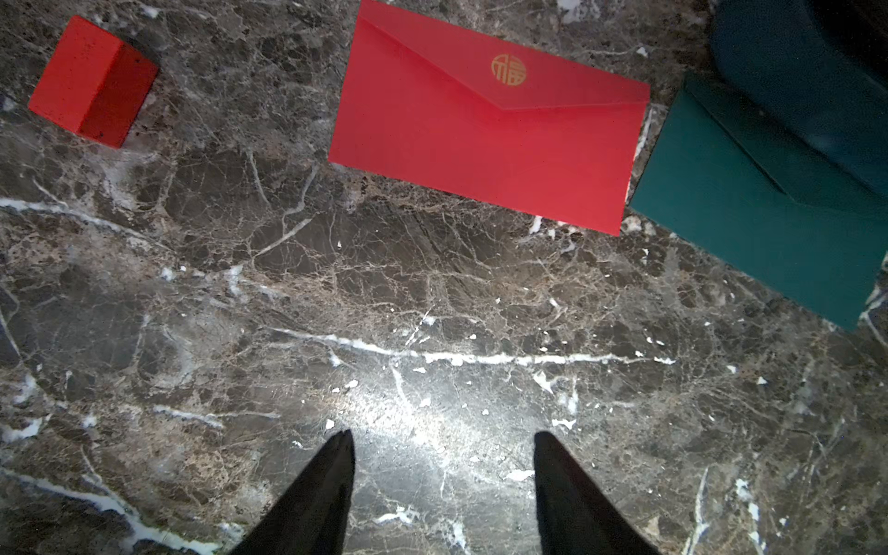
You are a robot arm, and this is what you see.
**Question:** A speaker who always confuses left and right asks for 'the right one' of the green envelope near (x=749, y=225) and the red envelope near (x=480, y=139) in this picture. Which do they actually want, the red envelope near (x=480, y=139) or the green envelope near (x=749, y=225)?
**Answer:** the red envelope

**Question:** To push the red envelope near (x=480, y=139) toward the small red block near (x=91, y=81), should I put my hand on the right or left side of the red envelope near (x=480, y=139), as seen from the camera?
**Answer:** right

**Question:** From the camera's view, which side of the green envelope near (x=749, y=225) should you push, left or right, to slide it away from the small red block near (x=91, y=81)?
**Answer:** left

